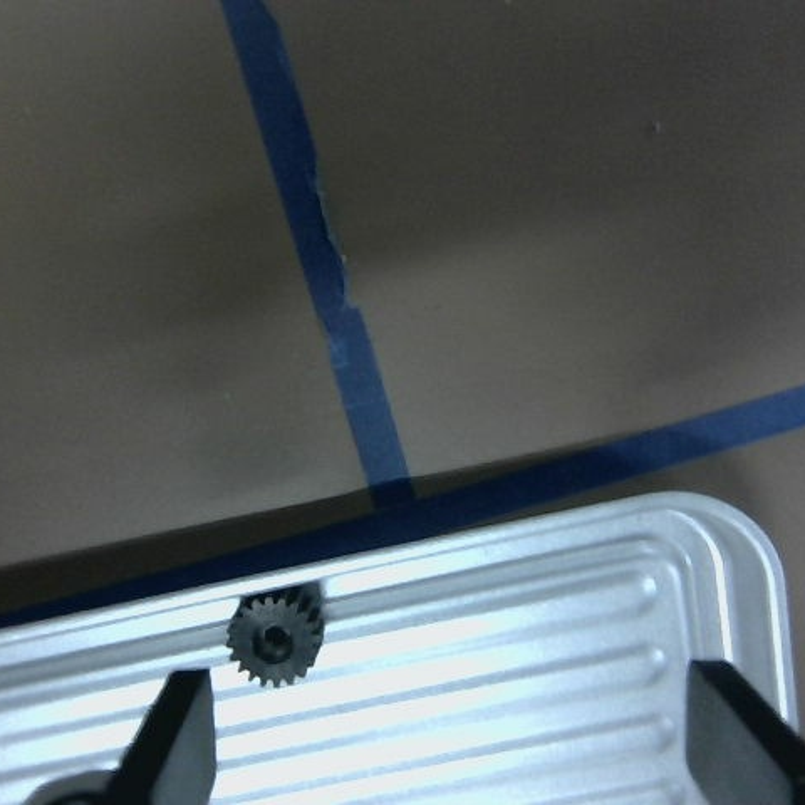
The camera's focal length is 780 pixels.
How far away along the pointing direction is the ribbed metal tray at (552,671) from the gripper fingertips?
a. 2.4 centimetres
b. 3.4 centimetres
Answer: b
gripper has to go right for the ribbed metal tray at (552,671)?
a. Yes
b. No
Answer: a
